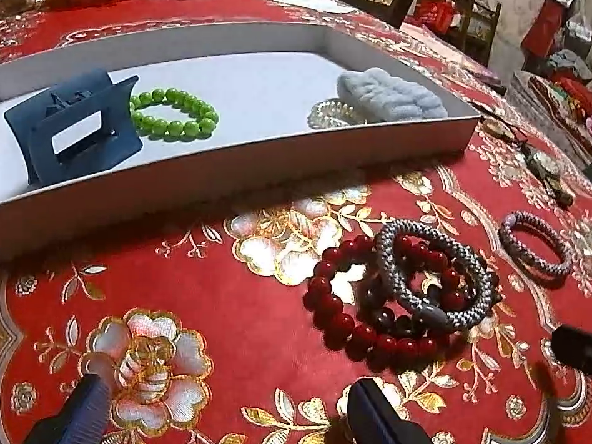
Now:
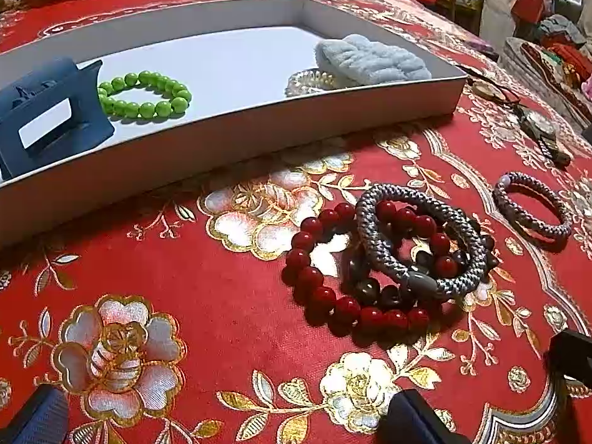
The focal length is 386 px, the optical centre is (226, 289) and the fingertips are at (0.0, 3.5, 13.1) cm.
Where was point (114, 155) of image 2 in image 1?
[146, 172]
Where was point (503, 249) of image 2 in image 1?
[506, 285]
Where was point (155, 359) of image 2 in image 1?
[183, 373]
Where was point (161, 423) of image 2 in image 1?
[187, 434]
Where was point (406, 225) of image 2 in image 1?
[419, 259]
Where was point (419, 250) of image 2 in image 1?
[430, 284]
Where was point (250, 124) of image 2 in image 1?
[277, 152]
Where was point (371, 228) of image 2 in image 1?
[389, 262]
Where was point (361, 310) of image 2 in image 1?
[377, 337]
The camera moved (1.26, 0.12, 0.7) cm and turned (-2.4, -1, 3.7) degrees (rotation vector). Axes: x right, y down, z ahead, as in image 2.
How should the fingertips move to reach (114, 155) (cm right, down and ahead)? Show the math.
Same point in image 1: (146, 172)
Lens distortion: too large to triangulate
Depth by eye ≈ 14.4 cm
Right of the camera ≈ -4.5 cm
Down from the camera ≈ -5.4 cm
From the fingertips = (right, down, depth) - fingertips = (-4.5, -5.4, 14.4) - (0.0, 3.5, 13.1) = (-4.5, -8.9, 1.3) cm
Between the fingers? no
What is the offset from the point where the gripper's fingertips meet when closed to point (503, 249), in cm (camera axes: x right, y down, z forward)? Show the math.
Same point in image 1: (506, 285)
Lens distortion: too large to triangulate
Depth by eye ≈ 15.6 cm
Right of the camera ≈ 13.9 cm
Down from the camera ≈ -2.0 cm
From the fingertips = (right, down, depth) - fingertips = (13.9, -2.0, 15.6) - (0.0, 3.5, 13.1) = (13.9, -5.5, 2.5) cm
Between the fingers? no
